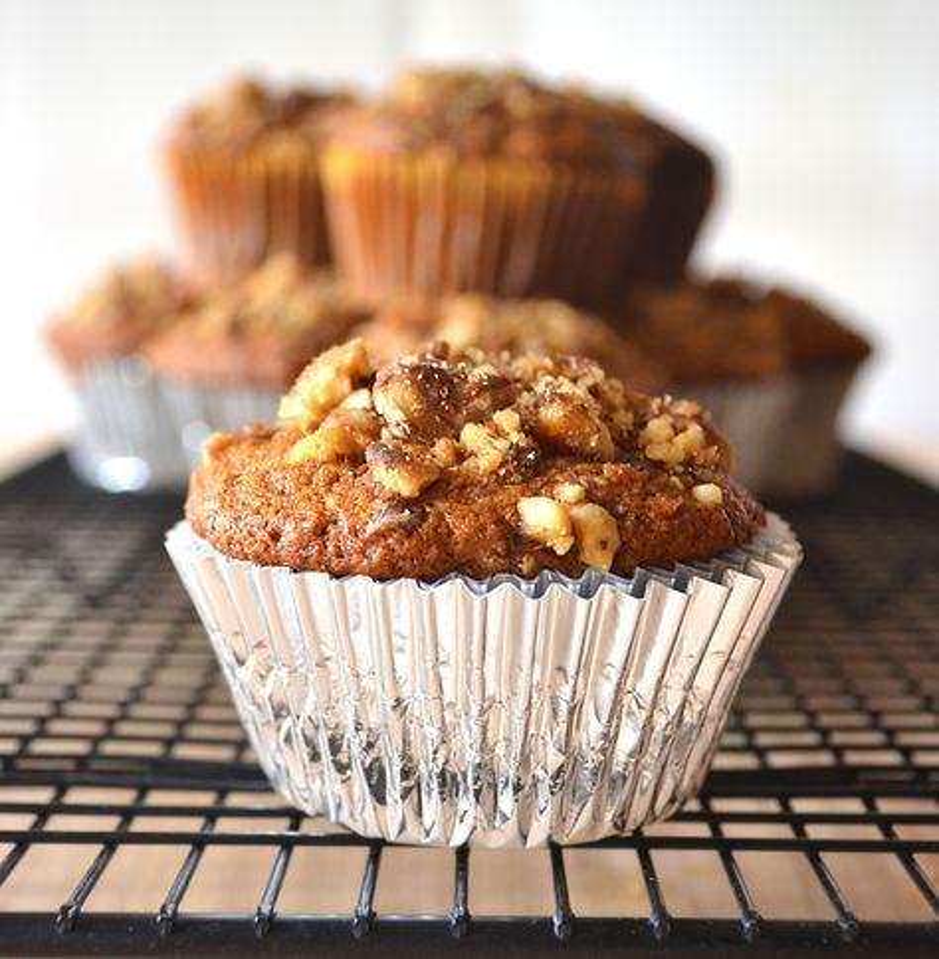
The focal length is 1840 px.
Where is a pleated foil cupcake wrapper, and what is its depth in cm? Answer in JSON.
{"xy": [488, 690], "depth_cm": 19.6}
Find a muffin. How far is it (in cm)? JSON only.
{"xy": [482, 591], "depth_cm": 19.0}
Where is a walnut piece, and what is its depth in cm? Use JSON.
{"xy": [436, 397], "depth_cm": 20.0}
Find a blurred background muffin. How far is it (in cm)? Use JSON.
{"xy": [502, 189], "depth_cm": 35.0}
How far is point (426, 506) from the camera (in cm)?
19.4
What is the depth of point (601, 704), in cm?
19.8
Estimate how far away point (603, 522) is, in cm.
19.3
